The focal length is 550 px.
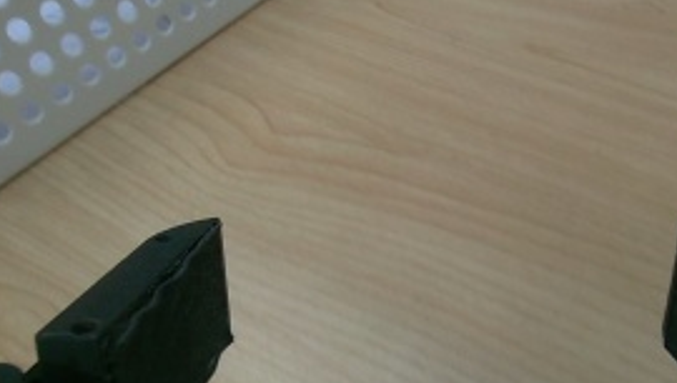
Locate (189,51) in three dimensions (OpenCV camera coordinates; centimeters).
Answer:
(-7.7, -7.3, 29.7)

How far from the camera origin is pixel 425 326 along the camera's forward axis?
0.168m

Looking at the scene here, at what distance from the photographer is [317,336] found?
0.568 feet

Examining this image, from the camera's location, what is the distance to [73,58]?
0.822 feet

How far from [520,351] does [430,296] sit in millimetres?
33

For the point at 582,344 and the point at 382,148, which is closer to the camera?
the point at 582,344

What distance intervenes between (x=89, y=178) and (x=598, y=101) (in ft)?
0.721

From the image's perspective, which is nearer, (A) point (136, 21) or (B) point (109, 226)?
(B) point (109, 226)

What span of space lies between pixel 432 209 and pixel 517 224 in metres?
0.031

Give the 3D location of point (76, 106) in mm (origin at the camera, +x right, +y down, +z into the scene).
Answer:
(-117, -38, 261)

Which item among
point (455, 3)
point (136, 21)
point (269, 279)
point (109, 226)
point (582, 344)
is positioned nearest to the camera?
point (582, 344)

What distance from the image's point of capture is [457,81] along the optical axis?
0.813 ft

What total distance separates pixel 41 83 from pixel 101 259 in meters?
0.085

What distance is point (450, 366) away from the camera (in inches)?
6.22

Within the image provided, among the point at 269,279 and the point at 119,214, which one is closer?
the point at 269,279

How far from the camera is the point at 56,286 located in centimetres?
20.7

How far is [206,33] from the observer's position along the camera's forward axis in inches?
11.85

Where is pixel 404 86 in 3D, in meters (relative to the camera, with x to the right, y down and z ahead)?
(0.031, -0.048, 0.251)

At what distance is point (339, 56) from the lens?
0.906 ft

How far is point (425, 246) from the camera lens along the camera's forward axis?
189mm

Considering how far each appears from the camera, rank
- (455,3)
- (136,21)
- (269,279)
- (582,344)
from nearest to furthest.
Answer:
(582,344)
(269,279)
(136,21)
(455,3)

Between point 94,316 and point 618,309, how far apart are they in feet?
0.490
